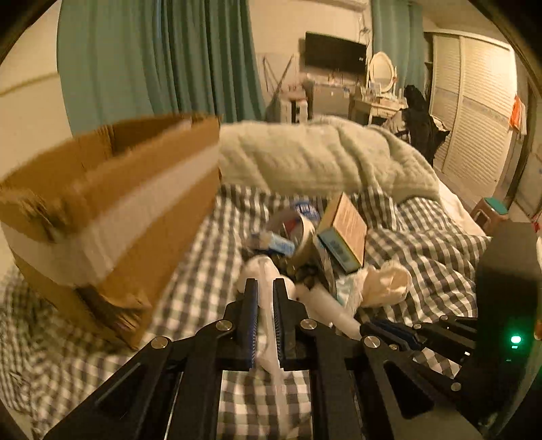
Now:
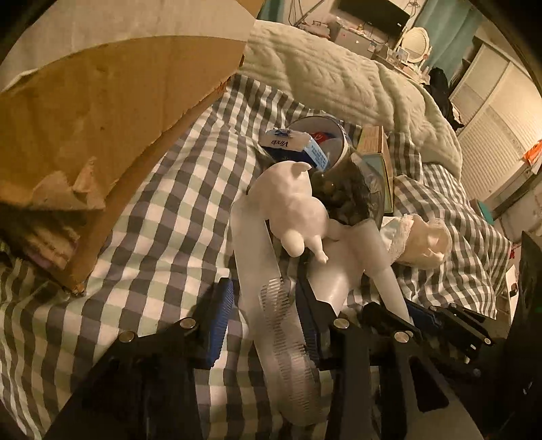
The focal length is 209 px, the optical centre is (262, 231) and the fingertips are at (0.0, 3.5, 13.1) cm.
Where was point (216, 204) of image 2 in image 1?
[216, 295]
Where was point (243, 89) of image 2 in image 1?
[229, 197]
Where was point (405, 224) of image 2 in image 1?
[357, 278]
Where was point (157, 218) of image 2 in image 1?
[179, 308]
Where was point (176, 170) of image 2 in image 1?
[187, 277]
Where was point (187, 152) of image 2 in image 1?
[192, 263]
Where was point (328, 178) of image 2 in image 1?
[291, 263]
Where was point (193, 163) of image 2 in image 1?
[197, 271]
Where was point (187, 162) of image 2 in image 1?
[193, 271]
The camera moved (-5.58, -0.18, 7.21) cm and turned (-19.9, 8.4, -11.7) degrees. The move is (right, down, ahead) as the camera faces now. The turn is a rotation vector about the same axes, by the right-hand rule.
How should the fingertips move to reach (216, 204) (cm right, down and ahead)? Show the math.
Match in image 1: (216, 295)
Lens distortion: too large to triangulate
Depth ≈ 14.1 cm
Right of the camera = (x - centre x) * depth / focal length = (216 - 262) * 14.1 / 209 = -3.1 cm
Down from the camera = (y - centre y) * depth / focal length = (204 - 231) * 14.1 / 209 = -1.8 cm
From the fingertips = (right, down, depth) - fingertips = (-3.1, -1.8, 14.1) - (0.0, 3.5, 13.1) = (-3.1, -5.3, 1.0) cm
Between the fingers? no
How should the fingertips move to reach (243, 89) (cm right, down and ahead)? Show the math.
Match in image 1: (229, 197)
Lens distortion: too large to triangulate
Depth ≈ 24.3 cm
Right of the camera ≈ -2.8 cm
Down from the camera ≈ -19.9 cm
From the fingertips = (right, down, depth) - fingertips = (-2.8, -19.9, 24.3) - (0.0, 3.5, 13.1) = (-2.8, -23.4, 11.2) cm
Between the fingers? no
